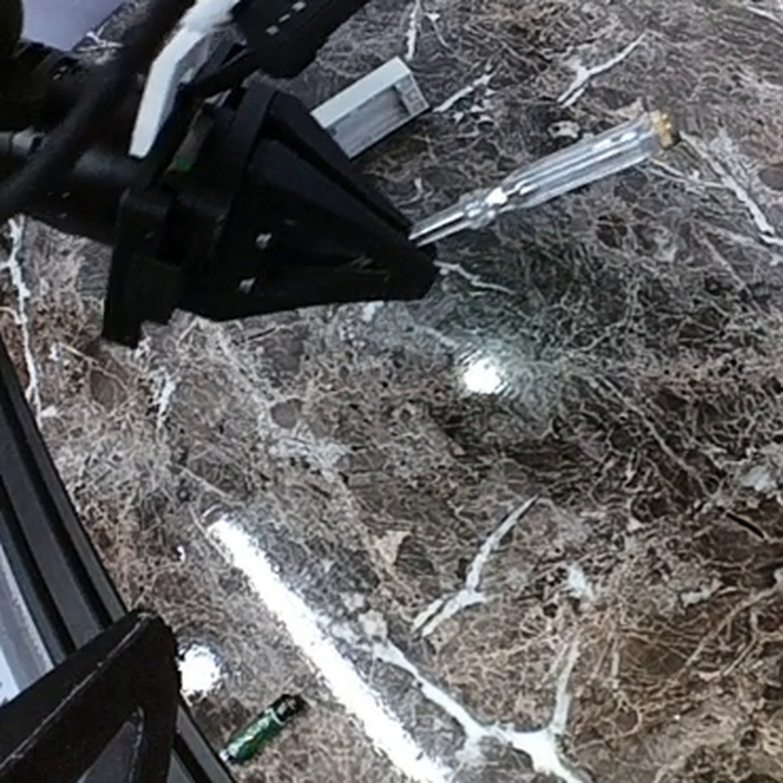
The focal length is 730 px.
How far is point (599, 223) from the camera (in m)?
0.338
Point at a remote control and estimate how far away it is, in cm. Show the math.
Position in the image: (371, 104)
Edges: (356, 82), (390, 134)
Apparent size = √((390 − 356)² + (134 − 82)²) = 62 px
Actual size ≈ 3.5 cm
Depth = focal length × actual size / apparent size = 730 × 3.5 / 62 = 41.2 cm
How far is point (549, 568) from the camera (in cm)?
26.7
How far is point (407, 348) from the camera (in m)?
0.333
